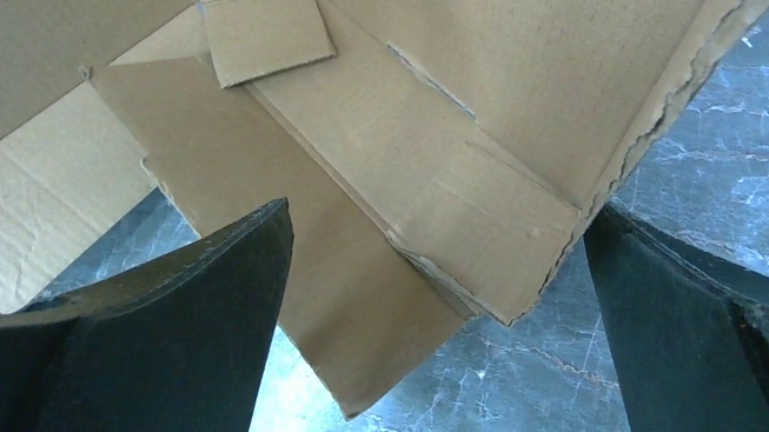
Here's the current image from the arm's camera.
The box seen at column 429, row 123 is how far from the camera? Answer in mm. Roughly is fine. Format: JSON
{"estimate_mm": 186}
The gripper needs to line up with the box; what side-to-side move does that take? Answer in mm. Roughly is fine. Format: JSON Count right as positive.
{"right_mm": -3}
